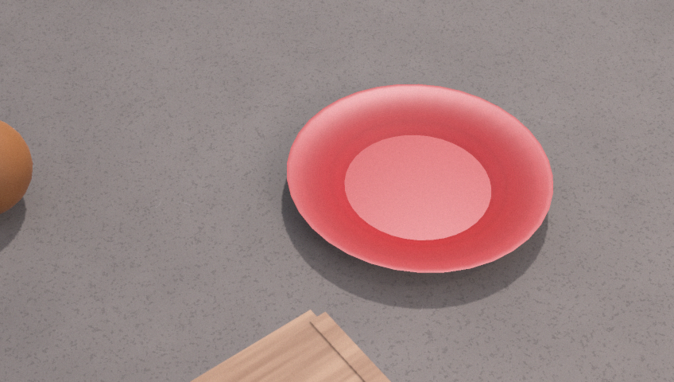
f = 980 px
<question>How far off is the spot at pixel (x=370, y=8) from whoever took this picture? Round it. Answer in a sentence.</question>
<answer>The estimated depth of the spot at pixel (x=370, y=8) from the camera is 70 cm.</answer>
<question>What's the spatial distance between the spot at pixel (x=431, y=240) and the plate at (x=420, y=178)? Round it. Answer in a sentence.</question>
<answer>Measured in 3D, the distance from the spot at pixel (x=431, y=240) to the plate at (x=420, y=178) is 5 cm.</answer>
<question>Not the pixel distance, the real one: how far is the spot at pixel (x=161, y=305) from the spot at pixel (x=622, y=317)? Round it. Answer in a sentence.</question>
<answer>In the real scene, the spot at pixel (x=161, y=305) and the spot at pixel (x=622, y=317) are separated by 24 cm, point to point.</answer>
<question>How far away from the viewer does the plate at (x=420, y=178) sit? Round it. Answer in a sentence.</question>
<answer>Judging by eye, the plate at (x=420, y=178) is 58 cm from the camera.</answer>
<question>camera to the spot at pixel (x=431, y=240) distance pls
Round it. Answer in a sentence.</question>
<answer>The camera sees the spot at pixel (x=431, y=240) at a depth of 55 cm.</answer>
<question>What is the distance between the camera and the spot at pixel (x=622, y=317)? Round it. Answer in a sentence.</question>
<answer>The spot at pixel (x=622, y=317) has a depth from the camera of 52 cm.</answer>
